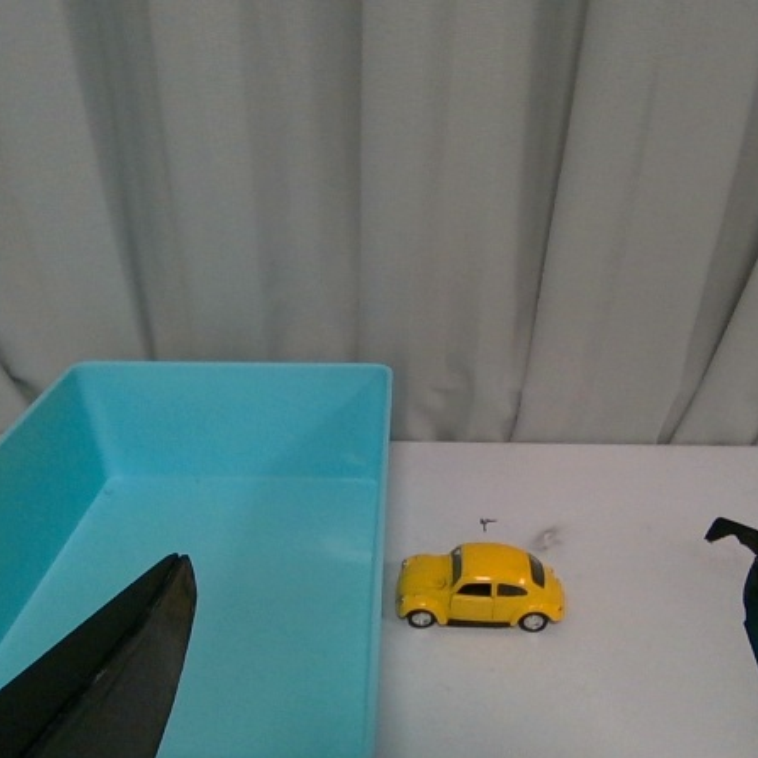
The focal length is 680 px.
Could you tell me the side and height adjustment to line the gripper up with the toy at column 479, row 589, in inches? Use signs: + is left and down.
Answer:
(-1.7, +9.0)
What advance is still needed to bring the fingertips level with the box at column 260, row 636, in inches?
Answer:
8.4
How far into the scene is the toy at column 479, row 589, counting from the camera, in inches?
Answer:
16.3
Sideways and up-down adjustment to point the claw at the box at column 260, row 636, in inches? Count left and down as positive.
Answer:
(+3.6, +10.0)
